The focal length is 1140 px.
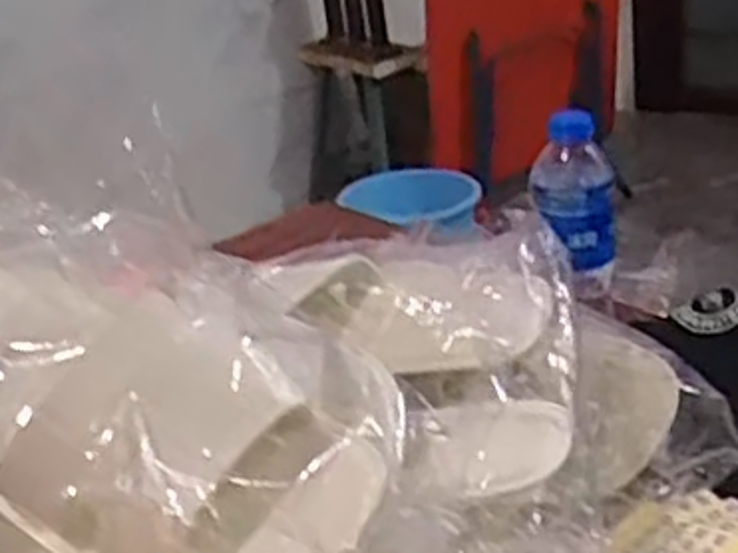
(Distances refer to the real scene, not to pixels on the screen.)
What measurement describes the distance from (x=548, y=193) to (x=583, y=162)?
0.037 meters

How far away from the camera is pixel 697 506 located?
29.64 inches

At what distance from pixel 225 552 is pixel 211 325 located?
0.114 m

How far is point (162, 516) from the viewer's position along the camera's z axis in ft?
1.473

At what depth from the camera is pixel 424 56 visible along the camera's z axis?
2924mm

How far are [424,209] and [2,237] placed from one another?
6.551 feet

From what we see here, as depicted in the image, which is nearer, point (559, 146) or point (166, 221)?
point (166, 221)

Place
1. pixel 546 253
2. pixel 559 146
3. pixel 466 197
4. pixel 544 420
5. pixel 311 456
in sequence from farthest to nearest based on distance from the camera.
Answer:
pixel 466 197 → pixel 559 146 → pixel 546 253 → pixel 544 420 → pixel 311 456

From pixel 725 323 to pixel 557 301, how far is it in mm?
274

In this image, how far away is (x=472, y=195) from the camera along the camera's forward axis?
2536 mm

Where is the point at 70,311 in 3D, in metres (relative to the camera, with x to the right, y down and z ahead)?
(-0.142, 0.017, 0.551)

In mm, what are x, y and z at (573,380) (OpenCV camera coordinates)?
(114, 58, 631)

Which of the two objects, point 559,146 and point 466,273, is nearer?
point 466,273

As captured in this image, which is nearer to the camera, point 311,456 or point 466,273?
point 311,456

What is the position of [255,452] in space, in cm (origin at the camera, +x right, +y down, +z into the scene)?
(-4.6, 7.2, 46.9)

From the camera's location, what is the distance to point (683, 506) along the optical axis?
752mm

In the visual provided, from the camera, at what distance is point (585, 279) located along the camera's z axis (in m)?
0.857

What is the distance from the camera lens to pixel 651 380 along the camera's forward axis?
730mm

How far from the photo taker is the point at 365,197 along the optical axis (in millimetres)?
2645

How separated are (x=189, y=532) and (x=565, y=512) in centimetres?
29.2

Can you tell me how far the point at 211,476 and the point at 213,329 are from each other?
0.291 ft

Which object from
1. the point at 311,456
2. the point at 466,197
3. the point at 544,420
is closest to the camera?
the point at 311,456

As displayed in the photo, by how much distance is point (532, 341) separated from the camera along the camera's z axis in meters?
0.667
